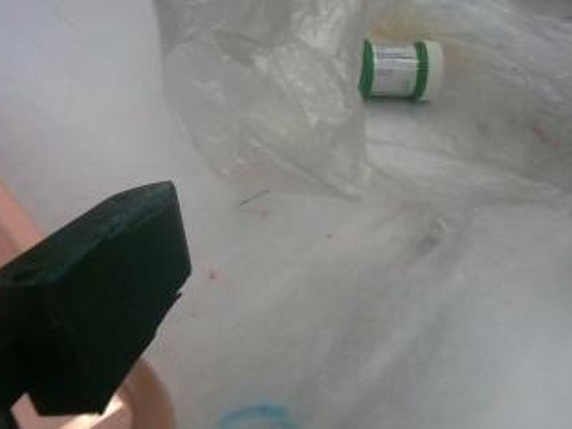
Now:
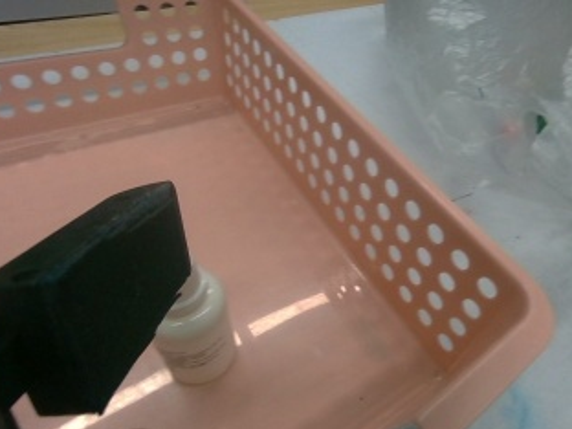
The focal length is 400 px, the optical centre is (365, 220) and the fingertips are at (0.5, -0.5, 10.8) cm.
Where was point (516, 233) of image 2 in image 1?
[327, 232]
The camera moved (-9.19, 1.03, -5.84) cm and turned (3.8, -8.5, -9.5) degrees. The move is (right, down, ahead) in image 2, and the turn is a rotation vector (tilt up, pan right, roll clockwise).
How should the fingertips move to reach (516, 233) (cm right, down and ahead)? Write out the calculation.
Same point in image 1: (327, 232)
Lens distortion: small
With the camera's turn undone = (327, 232) rotated by (-3.8, 8.5, 9.5) degrees = (383, 257)
Shift in x = 383 − 516 = -133 px
Pixels from centre = 383 − 365 = 18 px
Depth = (focal length × move right − pixels from centre × move ahead) ÷ shift = (400 × (-9.19) − 18 × (-5.84)) ÷ (-133) = (-3676 − (-105.12)) ÷ (-133) = -3570.88 ÷ (-133) = 26.8 cm
Right of the camera = (x − centre x) × depth ÷ focal length = (516 − 365) × 26.8 ÷ 400 = 10.1 cm
Down from the camera = (y − centre y) × depth ÷ focal length = (233 − 220) × 26.8 ÷ 400 = 0.9 cm
Offset = (right, down, depth) − fingertips = (10.1, 0.9, 26.8) − (0.5, -0.5, 10.8) = (9.6, 1.4, 16.0) cm
Between the fingers? no
